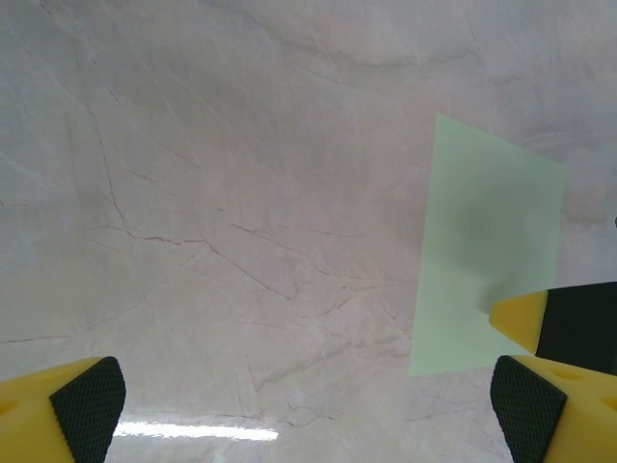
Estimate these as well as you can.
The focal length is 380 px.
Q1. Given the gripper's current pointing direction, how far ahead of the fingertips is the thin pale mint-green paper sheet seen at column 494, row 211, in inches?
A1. 8.6 in

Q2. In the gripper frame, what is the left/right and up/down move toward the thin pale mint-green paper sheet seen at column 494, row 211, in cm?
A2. right by 15.8 cm / down by 4.8 cm

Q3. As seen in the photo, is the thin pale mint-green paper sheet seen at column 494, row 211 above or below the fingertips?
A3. above

